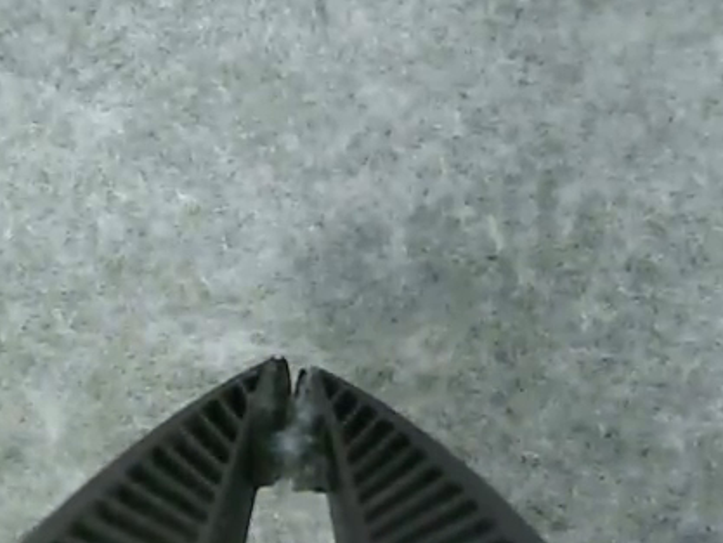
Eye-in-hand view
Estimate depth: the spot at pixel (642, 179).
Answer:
Close to 160 millimeters.
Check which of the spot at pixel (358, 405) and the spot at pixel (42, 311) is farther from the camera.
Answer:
That's the spot at pixel (42, 311).
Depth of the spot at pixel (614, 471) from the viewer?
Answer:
Close to 153 millimeters.
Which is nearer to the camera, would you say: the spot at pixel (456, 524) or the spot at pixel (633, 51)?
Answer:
the spot at pixel (456, 524)
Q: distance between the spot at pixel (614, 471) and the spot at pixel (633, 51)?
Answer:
It's about 86 millimeters.
